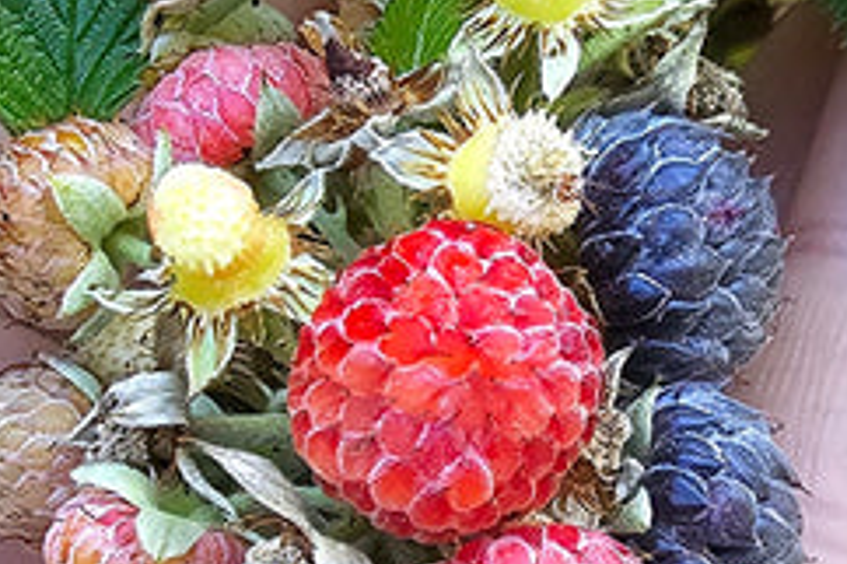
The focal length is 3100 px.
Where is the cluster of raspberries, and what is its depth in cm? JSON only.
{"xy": [383, 373], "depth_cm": 14.6}
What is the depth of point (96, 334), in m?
0.160
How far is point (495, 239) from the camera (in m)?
0.150
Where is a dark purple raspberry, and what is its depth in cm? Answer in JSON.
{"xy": [719, 527], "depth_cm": 15.5}
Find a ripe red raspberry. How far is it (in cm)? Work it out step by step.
Pixel: (446, 383)
Endpoints: (348, 499), (544, 260)
Span in pixels = √((544 - 348)² + (499 - 260)²) = 309 px
Actual span ≈ 1.5 cm
Distance from the camera = focal length · actual span / span in pixels = 3100 · 1.5 / 309 = 15.0 cm
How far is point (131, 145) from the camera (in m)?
0.158
